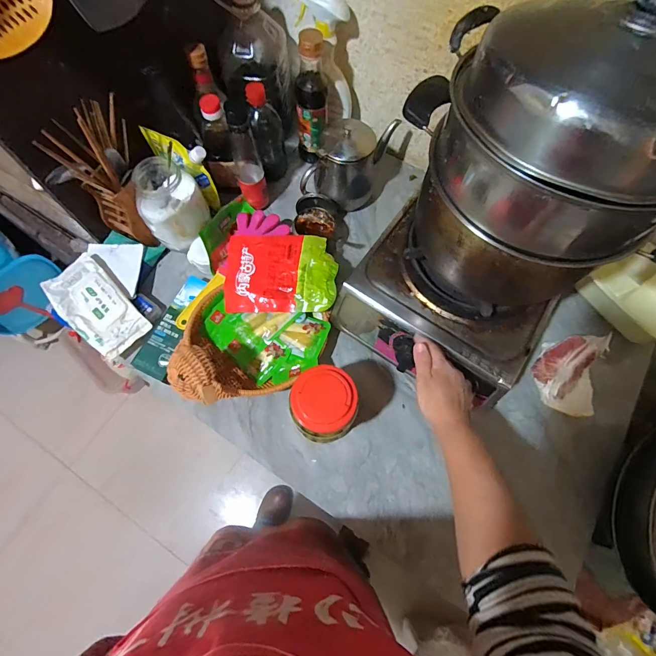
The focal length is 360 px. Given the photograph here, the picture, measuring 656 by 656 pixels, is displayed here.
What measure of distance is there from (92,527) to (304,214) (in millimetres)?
1342

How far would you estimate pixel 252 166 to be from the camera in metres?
0.681

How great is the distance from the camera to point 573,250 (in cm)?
41.9

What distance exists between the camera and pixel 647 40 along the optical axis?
289 mm

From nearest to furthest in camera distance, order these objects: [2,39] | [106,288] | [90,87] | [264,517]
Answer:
[2,39] → [90,87] → [106,288] → [264,517]

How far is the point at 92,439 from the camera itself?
1268 mm

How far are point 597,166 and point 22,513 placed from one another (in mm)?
1750

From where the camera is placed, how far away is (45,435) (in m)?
1.273

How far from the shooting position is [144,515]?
4.217 ft

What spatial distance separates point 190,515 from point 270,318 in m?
1.005

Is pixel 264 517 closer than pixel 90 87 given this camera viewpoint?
No

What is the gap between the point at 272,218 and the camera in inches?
27.48

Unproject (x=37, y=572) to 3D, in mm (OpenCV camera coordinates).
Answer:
(-977, 822, 1220)

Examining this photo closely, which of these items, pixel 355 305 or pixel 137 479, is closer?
pixel 355 305

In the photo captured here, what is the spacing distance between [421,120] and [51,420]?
4.928 feet

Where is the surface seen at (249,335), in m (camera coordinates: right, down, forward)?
(-0.131, 0.013, 0.611)

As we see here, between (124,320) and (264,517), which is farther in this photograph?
(264,517)

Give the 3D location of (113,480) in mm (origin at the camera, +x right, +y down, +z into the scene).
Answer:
(-757, 539, 1279)

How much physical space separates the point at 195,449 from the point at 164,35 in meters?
1.137

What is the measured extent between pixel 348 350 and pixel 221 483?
87.3cm

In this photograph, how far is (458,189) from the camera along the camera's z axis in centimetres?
42.9

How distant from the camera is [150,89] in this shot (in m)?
0.596

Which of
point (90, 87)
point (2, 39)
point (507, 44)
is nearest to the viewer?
point (507, 44)
